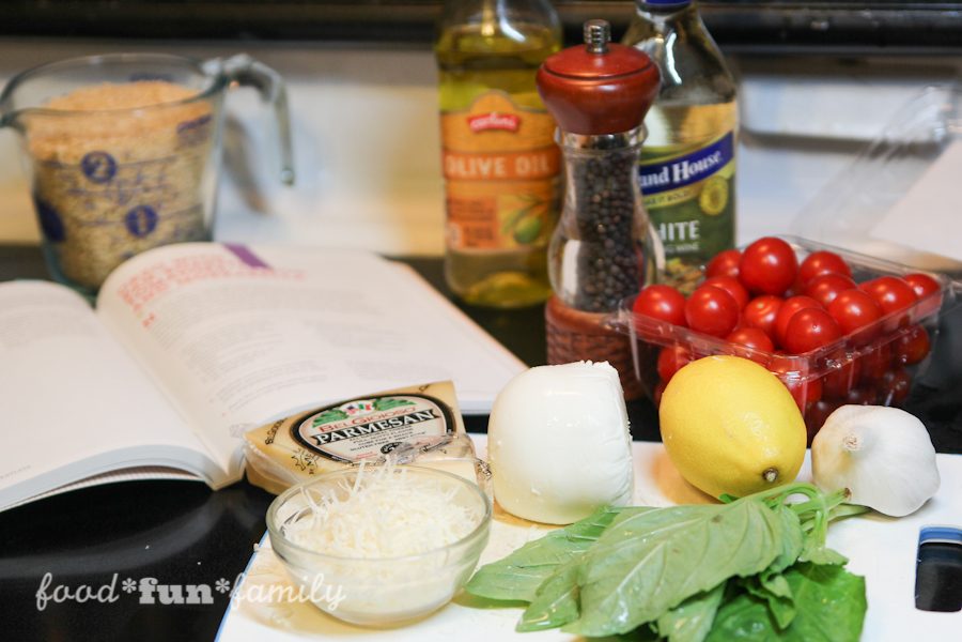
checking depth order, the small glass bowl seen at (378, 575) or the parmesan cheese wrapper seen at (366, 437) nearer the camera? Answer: the small glass bowl
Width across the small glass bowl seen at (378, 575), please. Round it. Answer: 8 cm
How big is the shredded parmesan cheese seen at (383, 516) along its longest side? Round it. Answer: 8 cm
